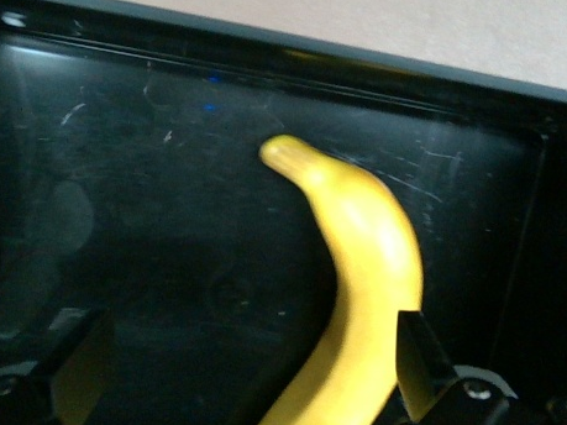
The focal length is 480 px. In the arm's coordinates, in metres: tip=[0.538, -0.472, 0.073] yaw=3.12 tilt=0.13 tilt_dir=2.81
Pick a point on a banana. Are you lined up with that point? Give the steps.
Banana: at (329, 405)
Going straight down, the gripper lands at: (246, 264)
Offset right in the image ≈ 0.034 m
Offset up in the image ≈ -0.055 m
Image right, in the arm's axes = (cos(yaw), sin(yaw)) = (cos(3.12), sin(3.12)) = (-1.000, 0.022)
Image up, in the arm's axes = (-sin(yaw), cos(yaw)) = (-0.022, -1.000)
Move = offset right × image right + offset up × image up = 0.034 × (-1.000, 0.022) + (-0.055) × (-0.022, -1.000) = (-0.033, 0.056) m
New position = tip + move = (0.538, -0.472) + (-0.033, 0.056) = (0.505, -0.416) m
Distance to move = √((-0.033)² + 0.056²) = 0.065 m
Lined up (within 0.02 m)? 0.065 ≥ 0.02, so no
